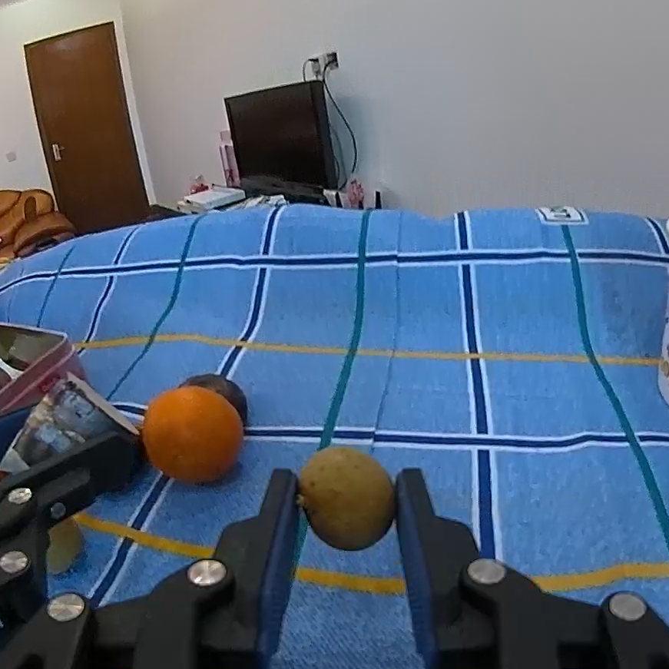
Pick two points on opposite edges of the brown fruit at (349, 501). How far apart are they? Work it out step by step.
Physical size: about 2.7 cm
Edge pixels: (334, 446), (362, 548)
Size in the image = sqrt((362 - 334)^2 + (548 - 446)^2) = 106 px
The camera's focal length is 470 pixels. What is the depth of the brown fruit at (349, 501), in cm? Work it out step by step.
Depth = focal length * physical size / size in the image = 470 * 2.7 / 106 = 12.0 cm
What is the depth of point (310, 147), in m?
1.717
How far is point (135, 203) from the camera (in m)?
4.112
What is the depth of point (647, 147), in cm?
87.4
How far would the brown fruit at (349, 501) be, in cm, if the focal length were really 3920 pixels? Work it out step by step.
Depth = focal length * physical size / size in the image = 3920 * 2.7 / 106 = 99.8 cm
